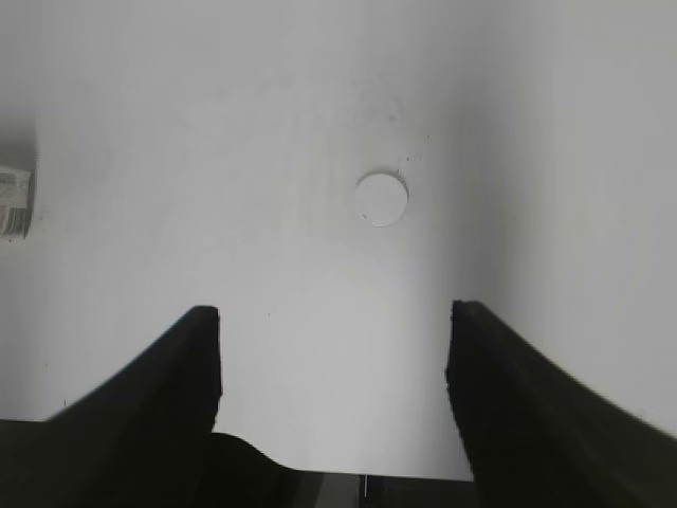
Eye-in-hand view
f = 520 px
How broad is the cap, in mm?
Around 37 mm, I'd say.
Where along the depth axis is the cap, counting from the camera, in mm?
375 mm, roughly.
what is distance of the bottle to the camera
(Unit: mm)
That's 388 mm.
